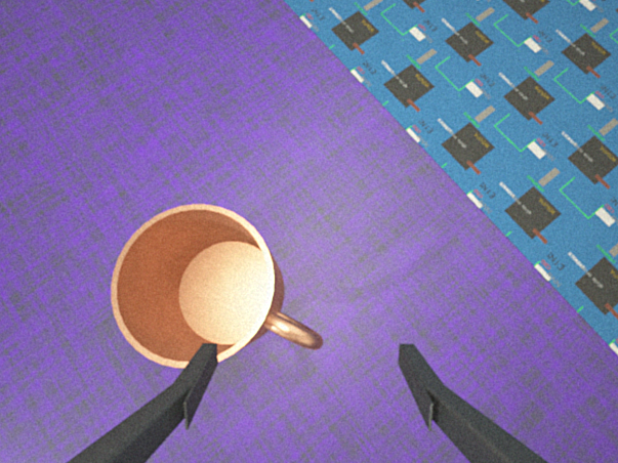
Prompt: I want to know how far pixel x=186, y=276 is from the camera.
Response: The estimated depth of pixel x=186, y=276 from the camera is 10.6 inches.

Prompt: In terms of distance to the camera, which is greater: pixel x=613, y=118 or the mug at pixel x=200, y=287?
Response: Given pixel x=613, y=118 and the mug at pixel x=200, y=287, the farther one from the lens is pixel x=613, y=118.

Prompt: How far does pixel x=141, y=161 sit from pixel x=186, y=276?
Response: The estimated distance from pixel x=141, y=161 to pixel x=186, y=276 is 4.5 inches.

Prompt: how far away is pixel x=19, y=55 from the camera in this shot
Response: Pixel x=19, y=55 is at a depth of 12.7 inches.

